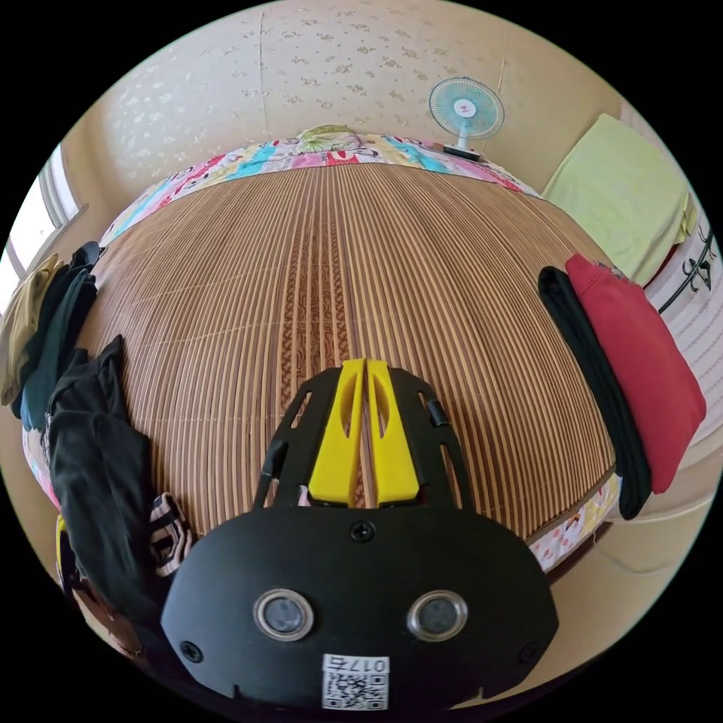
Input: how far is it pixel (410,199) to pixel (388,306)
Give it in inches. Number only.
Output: 12.8
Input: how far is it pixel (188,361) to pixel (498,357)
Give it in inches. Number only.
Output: 13.3
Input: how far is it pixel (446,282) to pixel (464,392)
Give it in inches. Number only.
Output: 5.7
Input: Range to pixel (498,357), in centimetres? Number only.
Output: 20.0
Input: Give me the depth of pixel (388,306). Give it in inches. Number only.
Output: 8.6
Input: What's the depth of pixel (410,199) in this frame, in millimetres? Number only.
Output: 350
